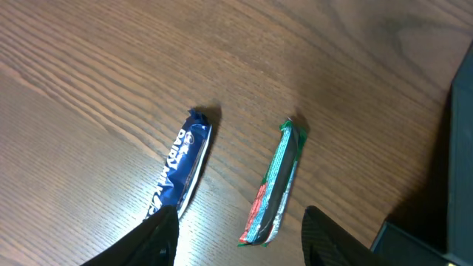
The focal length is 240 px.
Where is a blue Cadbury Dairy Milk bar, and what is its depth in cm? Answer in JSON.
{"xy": [178, 177], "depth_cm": 24.7}
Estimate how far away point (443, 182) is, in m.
0.254
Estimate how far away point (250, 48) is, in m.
0.269
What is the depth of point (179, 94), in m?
0.273
